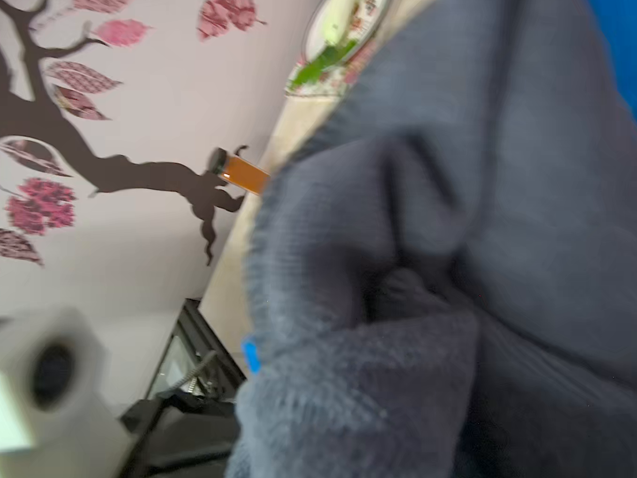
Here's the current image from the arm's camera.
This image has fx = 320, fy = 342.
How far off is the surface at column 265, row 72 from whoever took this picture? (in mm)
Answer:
I'd estimate 681 millimetres.
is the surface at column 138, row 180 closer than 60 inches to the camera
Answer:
yes
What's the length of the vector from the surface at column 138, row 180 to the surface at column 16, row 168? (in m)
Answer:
0.151 metres or so.
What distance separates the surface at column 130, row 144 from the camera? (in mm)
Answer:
It's 579 millimetres away.
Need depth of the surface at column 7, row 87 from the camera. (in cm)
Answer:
Looks like 48.0 centimetres.
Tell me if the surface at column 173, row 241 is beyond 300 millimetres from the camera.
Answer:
yes
